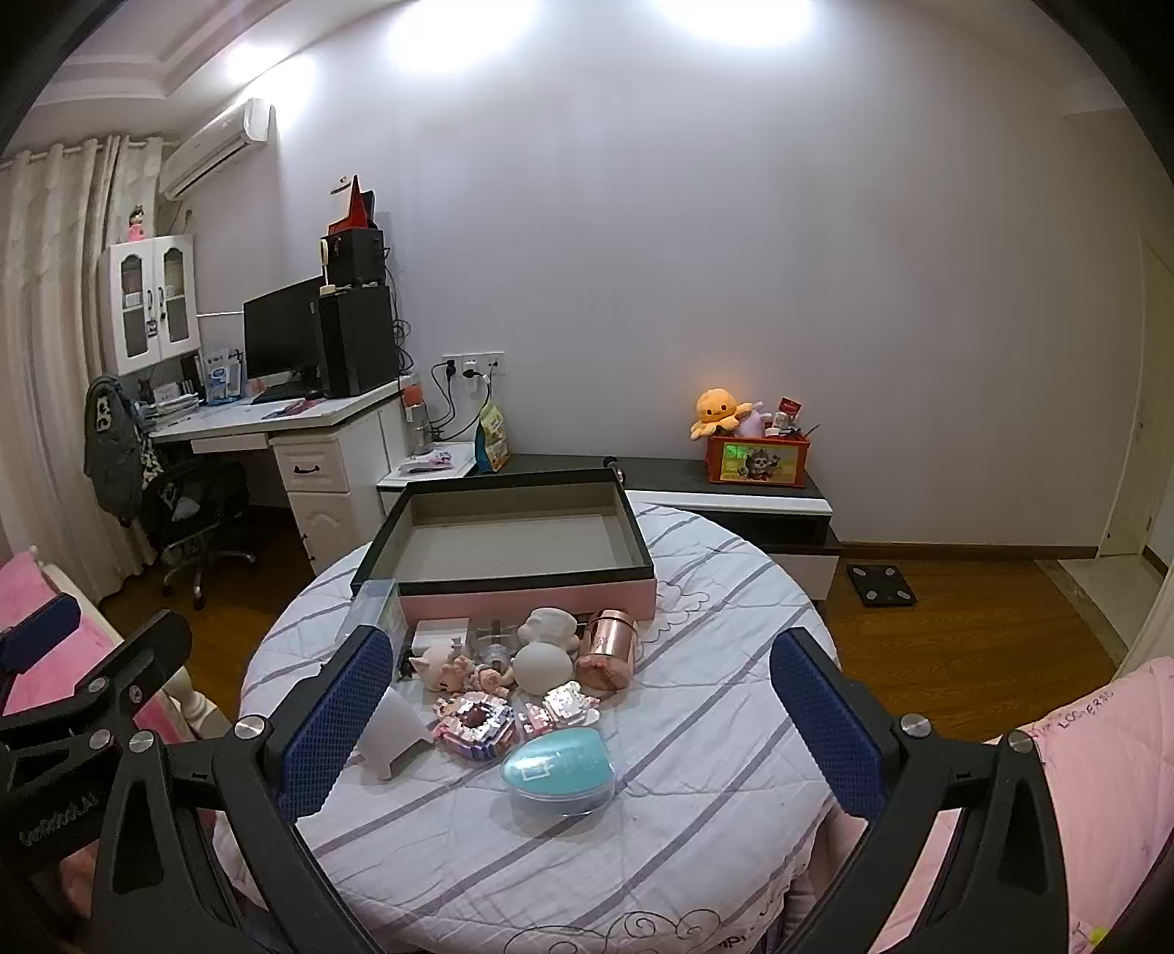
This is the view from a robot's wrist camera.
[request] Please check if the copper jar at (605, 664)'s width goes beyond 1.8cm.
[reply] Yes
